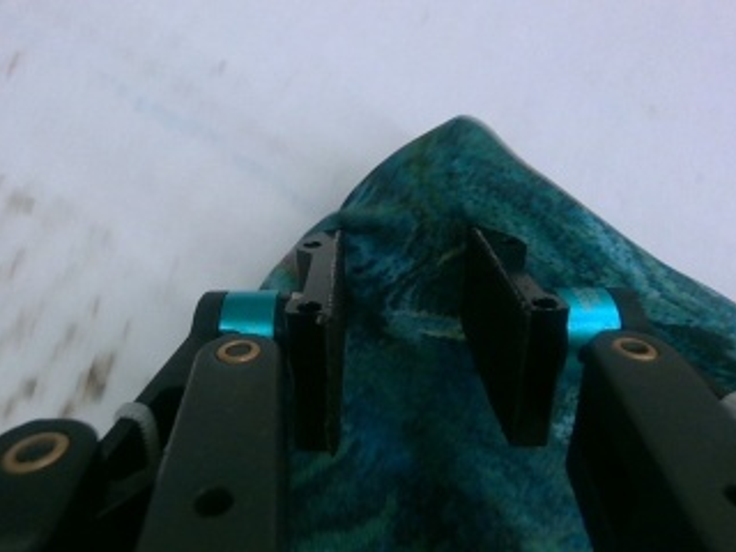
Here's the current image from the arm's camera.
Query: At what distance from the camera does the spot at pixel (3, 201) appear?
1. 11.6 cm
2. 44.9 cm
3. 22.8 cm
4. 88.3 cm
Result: 1
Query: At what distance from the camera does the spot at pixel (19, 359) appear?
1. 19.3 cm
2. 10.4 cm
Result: 2
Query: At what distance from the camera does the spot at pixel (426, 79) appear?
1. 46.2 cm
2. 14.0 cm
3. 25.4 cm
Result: 2
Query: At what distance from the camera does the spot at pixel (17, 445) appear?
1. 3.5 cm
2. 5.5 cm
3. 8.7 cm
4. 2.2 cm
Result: 2
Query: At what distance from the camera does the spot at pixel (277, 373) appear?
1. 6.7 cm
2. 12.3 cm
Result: 1
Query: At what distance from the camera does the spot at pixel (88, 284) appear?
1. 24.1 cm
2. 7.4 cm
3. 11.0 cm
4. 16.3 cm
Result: 3
